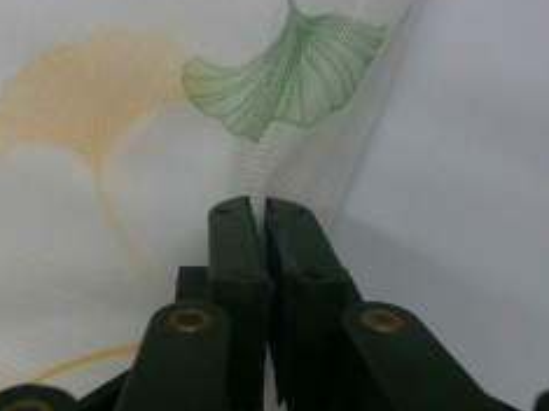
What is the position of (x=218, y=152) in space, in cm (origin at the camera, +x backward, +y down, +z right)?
(-11.5, -1.2, -1.3)

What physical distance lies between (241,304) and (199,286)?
1.4cm

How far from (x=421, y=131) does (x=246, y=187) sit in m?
0.049

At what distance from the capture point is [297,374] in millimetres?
77

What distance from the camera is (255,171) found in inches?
4.37

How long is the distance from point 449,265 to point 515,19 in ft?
0.218

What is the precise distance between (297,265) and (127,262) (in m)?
0.049

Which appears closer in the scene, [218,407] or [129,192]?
[218,407]

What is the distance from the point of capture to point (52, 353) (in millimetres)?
106

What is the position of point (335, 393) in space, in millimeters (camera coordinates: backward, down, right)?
(-77, 28, 9)

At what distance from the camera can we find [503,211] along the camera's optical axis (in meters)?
0.129

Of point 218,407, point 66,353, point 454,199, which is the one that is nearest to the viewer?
point 218,407

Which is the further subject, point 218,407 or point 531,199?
point 531,199

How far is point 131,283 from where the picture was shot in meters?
0.110

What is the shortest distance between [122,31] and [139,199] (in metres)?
0.042

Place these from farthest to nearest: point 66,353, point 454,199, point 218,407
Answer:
1. point 454,199
2. point 66,353
3. point 218,407

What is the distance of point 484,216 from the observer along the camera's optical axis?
0.129m

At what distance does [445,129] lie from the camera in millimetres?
131

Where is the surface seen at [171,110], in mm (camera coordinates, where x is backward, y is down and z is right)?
(-119, -22, -25)

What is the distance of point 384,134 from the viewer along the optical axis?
12.5cm

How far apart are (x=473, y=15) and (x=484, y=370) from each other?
0.088 meters

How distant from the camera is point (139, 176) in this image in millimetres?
115
